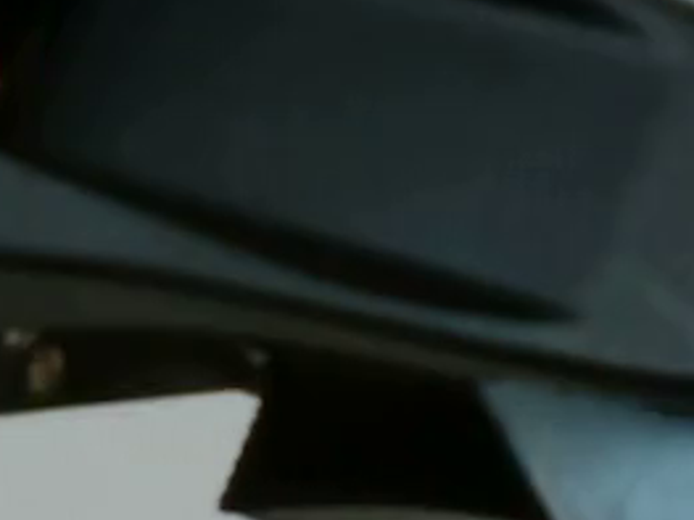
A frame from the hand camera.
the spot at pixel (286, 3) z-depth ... 12 centimetres
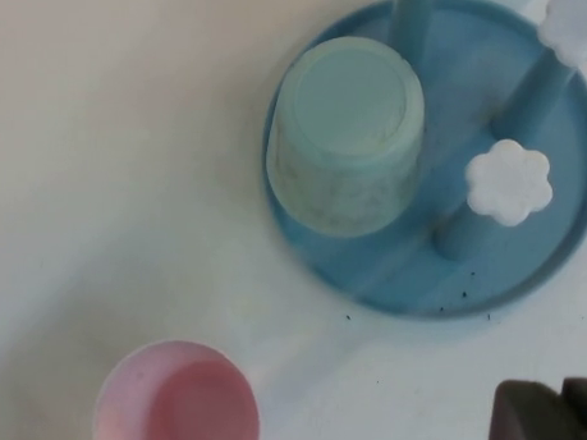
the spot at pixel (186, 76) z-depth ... 48 centimetres
